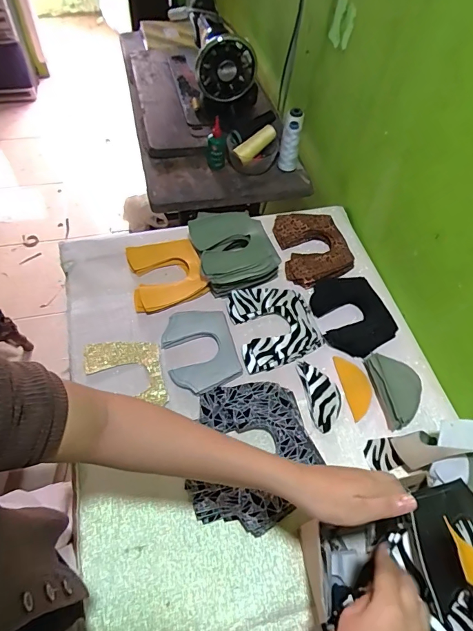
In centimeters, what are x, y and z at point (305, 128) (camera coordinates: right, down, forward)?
(17.5, -47.7, 102.6)

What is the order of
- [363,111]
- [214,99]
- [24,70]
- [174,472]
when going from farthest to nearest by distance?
[24,70], [214,99], [363,111], [174,472]

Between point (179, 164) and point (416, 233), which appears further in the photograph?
point (179, 164)

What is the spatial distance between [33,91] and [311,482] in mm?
2615

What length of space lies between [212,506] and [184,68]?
1.171m

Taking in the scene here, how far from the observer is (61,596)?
0.323 meters

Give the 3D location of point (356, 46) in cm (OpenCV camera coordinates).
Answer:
(23.6, -53.1, 79.4)

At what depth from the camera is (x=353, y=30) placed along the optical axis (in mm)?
787

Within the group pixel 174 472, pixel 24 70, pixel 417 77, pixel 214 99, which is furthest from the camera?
pixel 24 70

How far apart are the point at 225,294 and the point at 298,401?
0.768 feet

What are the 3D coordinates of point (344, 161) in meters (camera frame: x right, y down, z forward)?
(0.245, -0.348, 0.911)

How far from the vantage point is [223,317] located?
2.370 ft

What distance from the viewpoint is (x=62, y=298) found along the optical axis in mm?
1590

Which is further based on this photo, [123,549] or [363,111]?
[363,111]

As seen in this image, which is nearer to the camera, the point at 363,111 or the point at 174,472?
the point at 174,472

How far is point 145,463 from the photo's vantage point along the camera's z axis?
0.382 m

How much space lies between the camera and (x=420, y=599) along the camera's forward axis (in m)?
0.354

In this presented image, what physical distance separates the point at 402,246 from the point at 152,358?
0.489 meters

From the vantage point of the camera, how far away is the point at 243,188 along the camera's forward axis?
932mm

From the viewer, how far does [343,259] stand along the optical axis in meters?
0.793

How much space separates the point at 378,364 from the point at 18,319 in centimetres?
138.3

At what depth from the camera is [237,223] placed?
0.776 metres

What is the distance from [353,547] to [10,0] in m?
2.712
